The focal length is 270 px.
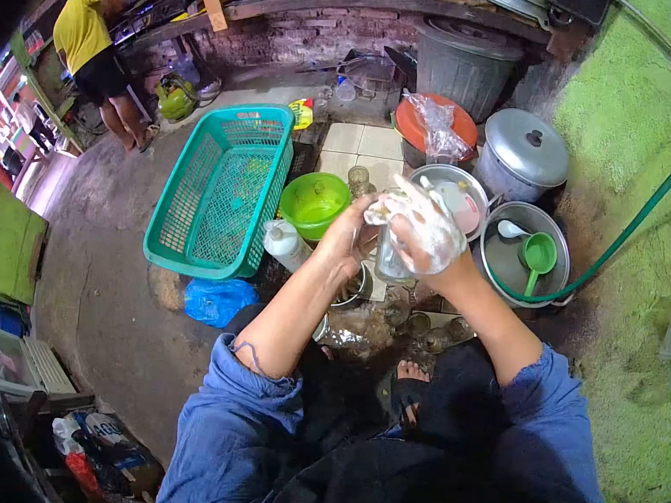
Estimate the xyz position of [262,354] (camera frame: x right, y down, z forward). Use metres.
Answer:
(-0.090, 0.122, 0.296)

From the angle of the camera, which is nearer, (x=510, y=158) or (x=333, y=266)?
(x=333, y=266)

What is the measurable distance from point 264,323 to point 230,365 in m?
0.069

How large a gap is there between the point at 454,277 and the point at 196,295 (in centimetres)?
80.3

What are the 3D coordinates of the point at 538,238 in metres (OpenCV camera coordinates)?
(0.685, -0.043, 0.718)

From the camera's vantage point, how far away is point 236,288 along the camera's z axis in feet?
2.667

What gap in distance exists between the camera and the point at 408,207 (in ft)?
0.952

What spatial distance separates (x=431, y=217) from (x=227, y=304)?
723mm

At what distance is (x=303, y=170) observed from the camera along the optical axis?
999mm

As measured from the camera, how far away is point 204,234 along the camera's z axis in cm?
90.9

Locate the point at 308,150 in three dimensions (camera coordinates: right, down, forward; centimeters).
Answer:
(-11.4, -40.0, 100.9)

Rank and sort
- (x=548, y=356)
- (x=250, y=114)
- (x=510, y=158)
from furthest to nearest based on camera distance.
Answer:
(x=250, y=114), (x=510, y=158), (x=548, y=356)

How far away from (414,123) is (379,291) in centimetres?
59.8

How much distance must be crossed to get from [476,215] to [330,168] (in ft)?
2.038

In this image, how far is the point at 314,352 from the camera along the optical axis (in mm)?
426

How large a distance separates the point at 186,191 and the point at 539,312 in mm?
1351

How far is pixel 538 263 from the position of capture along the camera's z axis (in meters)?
0.707

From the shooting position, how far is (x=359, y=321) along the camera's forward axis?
34.68 inches

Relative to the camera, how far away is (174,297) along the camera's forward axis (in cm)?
87.3

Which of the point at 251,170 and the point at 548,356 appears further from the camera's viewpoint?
the point at 251,170

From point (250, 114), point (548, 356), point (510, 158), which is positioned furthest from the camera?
point (250, 114)

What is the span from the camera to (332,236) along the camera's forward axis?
0.321 m

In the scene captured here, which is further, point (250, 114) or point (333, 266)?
point (250, 114)
